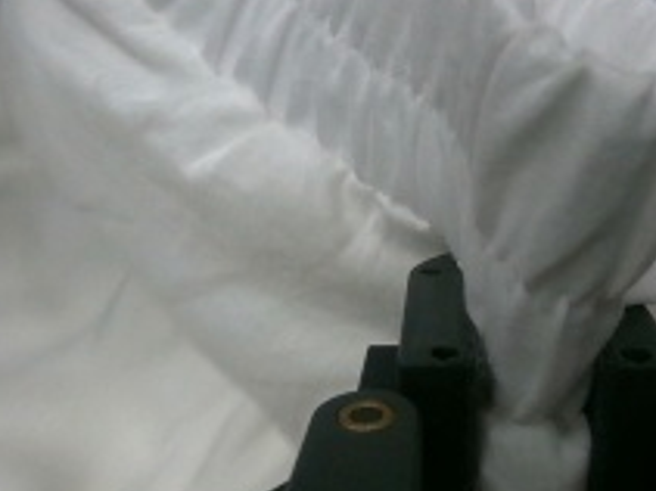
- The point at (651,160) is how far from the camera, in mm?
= 64
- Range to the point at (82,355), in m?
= 0.262
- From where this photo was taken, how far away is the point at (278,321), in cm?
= 12.3
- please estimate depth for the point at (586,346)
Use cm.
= 7.4
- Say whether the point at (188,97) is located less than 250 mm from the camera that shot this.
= Yes
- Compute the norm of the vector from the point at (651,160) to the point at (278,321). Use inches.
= 3.0
